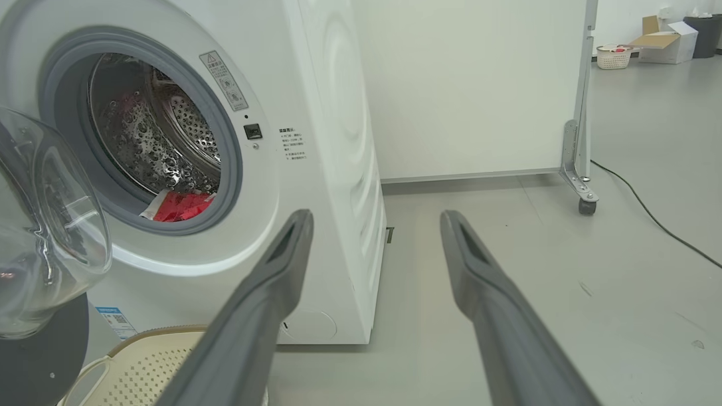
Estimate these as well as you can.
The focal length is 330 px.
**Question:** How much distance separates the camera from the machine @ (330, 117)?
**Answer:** Roughly 48.8 centimeters from the viewpoint.

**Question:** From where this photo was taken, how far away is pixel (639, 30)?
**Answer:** 234.0 centimeters or so.

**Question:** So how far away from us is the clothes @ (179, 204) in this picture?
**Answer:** That's 60.0 centimeters.

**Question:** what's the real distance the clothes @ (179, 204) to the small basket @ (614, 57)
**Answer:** Straight line: 296.5 centimeters.

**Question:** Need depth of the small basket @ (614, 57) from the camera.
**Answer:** Depth: 232.5 centimeters.

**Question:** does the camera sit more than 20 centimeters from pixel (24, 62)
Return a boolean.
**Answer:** True

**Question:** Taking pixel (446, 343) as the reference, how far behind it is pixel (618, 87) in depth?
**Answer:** My estimate is 131.1 centimeters.

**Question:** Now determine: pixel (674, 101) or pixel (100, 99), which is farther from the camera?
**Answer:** Pixel (674, 101) is further.

